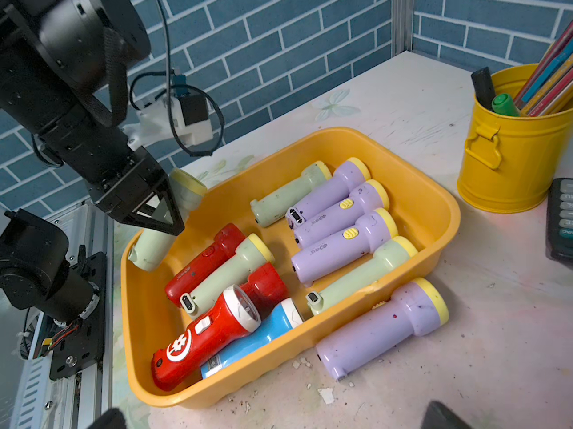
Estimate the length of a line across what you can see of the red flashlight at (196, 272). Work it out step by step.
True span ~ 12.1 cm
Opposite edges: (170, 299), (239, 230)
Apparent span = sqrt((239 - 170)**2 + (299 - 230)**2) = 98 px
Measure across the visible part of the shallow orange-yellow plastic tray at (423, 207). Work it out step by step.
True span ~ 35.5 cm
Opposite edges: (125, 350), (420, 171)
Apparent span = sqrt((420 - 125)**2 + (350 - 171)**2) = 345 px
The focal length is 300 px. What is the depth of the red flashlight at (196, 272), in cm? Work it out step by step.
Distance from the camera = focal length * true span / apparent span = 300 * 12.1 / 98 = 37.0 cm
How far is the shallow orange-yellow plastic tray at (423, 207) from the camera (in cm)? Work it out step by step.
Distance from the camera = focal length * true span / apparent span = 300 * 35.5 / 345 = 30.9 cm
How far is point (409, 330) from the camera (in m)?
0.276
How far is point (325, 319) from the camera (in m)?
0.258
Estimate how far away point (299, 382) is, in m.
0.305
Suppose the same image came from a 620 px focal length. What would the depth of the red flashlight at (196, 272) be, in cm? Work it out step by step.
Distance from the camera = focal length * true span / apparent span = 620 * 12.1 / 98 = 76.6 cm
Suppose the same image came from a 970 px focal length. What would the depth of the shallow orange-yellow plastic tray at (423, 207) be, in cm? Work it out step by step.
Distance from the camera = focal length * true span / apparent span = 970 * 35.5 / 345 = 99.8 cm
